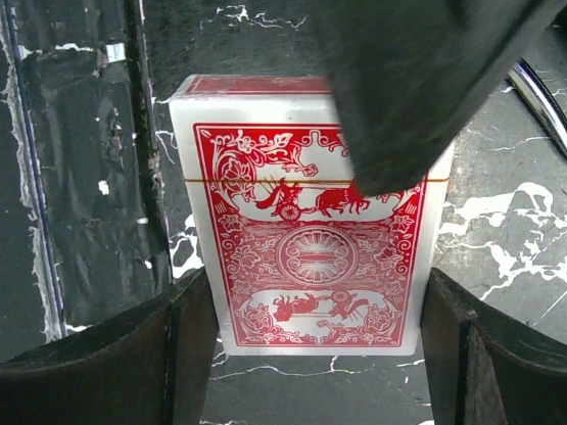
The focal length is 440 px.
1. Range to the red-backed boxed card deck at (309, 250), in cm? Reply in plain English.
The red-backed boxed card deck at (309, 250) has a depth from the camera of 11.9 cm.
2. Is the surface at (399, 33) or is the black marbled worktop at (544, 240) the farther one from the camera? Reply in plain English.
Checking the surface at (399, 33) against the black marbled worktop at (544, 240), the farther from the camera turns out to be the black marbled worktop at (544, 240).
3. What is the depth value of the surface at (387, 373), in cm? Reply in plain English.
Relative to the camera, the surface at (387, 373) sits at a depth of 25.3 cm.
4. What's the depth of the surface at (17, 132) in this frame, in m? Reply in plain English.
The distance from the camera to the surface at (17, 132) is 0.274 m.
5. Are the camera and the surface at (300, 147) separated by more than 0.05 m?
Yes
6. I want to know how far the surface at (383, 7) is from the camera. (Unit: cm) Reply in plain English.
Measured from the camera, the surface at (383, 7) is 6.5 cm away.
